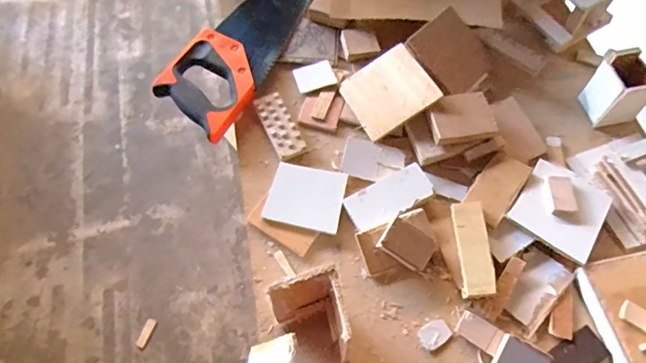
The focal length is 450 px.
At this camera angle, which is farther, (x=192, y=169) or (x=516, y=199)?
(x=192, y=169)

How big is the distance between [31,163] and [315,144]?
4.240 ft

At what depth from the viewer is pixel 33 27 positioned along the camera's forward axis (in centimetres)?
167.0

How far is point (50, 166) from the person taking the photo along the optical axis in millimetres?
1464

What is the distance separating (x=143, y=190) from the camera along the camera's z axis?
1.49 m

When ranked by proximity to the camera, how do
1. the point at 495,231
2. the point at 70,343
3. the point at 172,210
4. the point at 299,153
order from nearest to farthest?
the point at 495,231 → the point at 299,153 → the point at 70,343 → the point at 172,210

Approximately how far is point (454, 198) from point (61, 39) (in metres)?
1.68

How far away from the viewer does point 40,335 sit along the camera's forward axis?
1.27 meters

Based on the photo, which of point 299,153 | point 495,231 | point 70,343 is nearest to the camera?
point 495,231

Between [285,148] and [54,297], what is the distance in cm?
110.7

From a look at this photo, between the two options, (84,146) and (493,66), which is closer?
(493,66)

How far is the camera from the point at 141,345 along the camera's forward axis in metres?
1.24

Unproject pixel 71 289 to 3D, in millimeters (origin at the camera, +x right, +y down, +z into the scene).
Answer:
(-731, 316, 1308)

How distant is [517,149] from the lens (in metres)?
0.56

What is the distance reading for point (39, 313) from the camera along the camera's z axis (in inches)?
50.73

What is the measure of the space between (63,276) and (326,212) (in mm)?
1150

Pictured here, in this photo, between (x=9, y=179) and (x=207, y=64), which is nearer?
(x=207, y=64)

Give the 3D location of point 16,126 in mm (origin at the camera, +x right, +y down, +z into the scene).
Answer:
(-1028, -181, 1530)

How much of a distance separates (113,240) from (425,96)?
3.863 feet

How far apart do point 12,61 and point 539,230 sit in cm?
183.3

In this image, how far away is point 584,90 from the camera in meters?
0.61

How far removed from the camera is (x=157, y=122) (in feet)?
5.14

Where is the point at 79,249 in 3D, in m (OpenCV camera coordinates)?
(-0.745, 0.209, 1.380)
